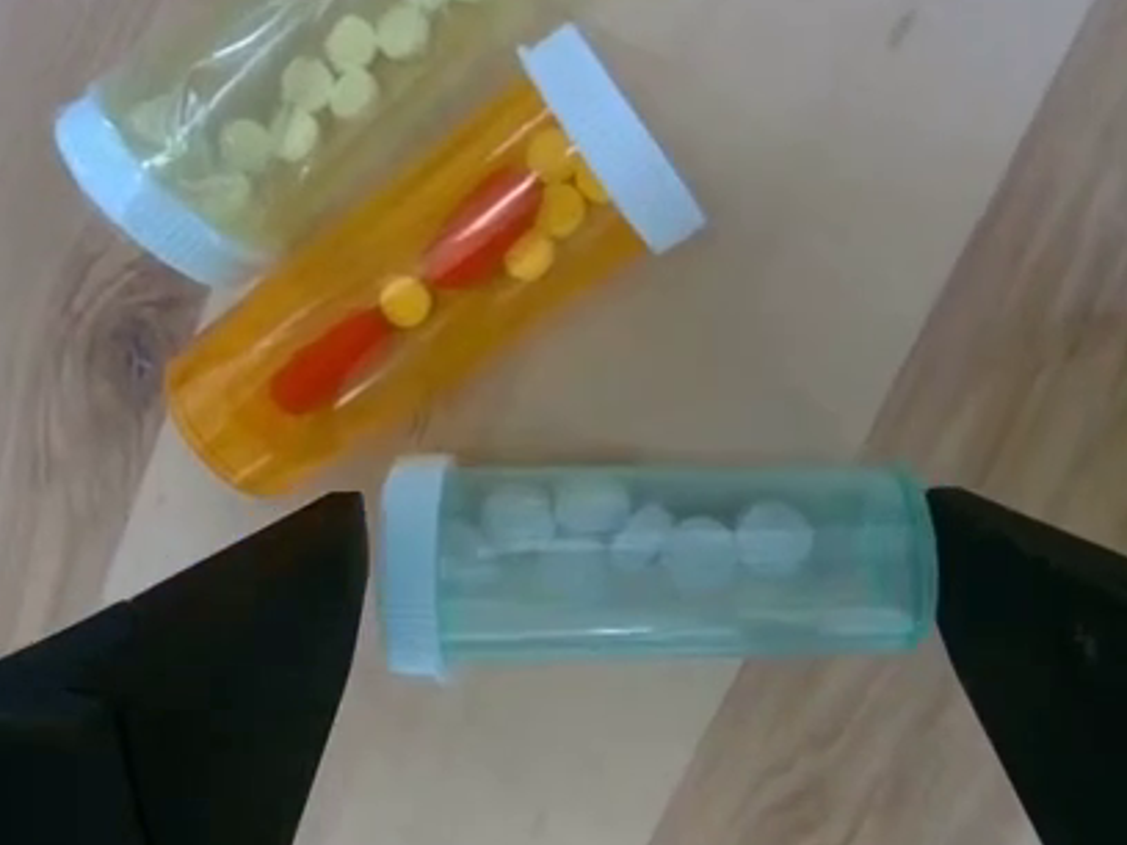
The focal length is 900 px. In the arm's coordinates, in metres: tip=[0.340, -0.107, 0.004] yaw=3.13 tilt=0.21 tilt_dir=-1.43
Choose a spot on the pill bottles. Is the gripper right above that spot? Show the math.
Pill bottles: pixel (644, 570)
Going straight down, the gripper lands at: (653, 532)
Offset right in the image ≈ -0.001 m
Offset up in the image ≈ -0.002 m
Image right, in the arm's axes = (cos(yaw), sin(yaw)) = (cos(3.13), sin(3.13)) = (-1.000, 0.012)
Image up, in the arm's axes = (-sin(yaw), cos(yaw)) = (-0.012, -1.000)
Move = offset right · image right + offset up · image up = -0.001 · (-1.000, 0.012) + (-0.002) · (-0.012, -1.000) = (0.001, 0.002) m
Goal = tip + move = (0.340, -0.107) + (0.001, 0.002) = (0.341, -0.105) m
Distance to move = √(0.001² + 0.002²) = 0.002 m
Lined up (within 0.02 m)? 0.002 < 0.02, so yes
